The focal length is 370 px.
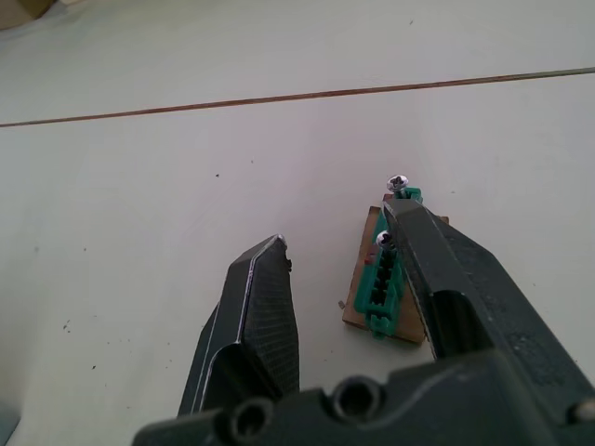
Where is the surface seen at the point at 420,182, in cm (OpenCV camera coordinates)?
(4.1, -1.2, 12.2)

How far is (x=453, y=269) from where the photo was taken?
0.064 metres

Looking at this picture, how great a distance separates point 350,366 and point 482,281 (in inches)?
1.88

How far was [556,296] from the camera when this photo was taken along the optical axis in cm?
9.8

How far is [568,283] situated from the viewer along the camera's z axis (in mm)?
99

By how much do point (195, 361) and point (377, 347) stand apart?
0.053 metres

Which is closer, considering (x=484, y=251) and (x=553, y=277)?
(x=484, y=251)

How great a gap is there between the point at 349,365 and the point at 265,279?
3.6 cm

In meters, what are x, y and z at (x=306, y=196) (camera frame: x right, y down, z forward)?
(0.003, -0.008, 0.126)

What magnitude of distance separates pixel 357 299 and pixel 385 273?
11mm

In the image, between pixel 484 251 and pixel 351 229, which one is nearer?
pixel 484 251

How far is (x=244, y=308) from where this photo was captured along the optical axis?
0.227ft

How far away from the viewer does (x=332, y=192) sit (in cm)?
12.6

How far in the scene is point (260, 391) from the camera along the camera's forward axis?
0.221ft

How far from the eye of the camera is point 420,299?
6.5 cm

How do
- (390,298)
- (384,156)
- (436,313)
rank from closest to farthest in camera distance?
(436,313), (390,298), (384,156)

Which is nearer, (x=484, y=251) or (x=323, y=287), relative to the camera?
(x=484, y=251)

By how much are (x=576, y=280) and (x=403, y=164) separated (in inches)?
2.41

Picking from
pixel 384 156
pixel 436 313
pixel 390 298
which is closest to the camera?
pixel 436 313

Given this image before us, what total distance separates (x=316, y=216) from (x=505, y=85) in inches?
3.87

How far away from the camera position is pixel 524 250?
0.341 feet

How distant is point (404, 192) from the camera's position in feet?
0.346

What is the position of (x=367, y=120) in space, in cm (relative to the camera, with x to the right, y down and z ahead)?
(2.8, -3.9, 14.4)
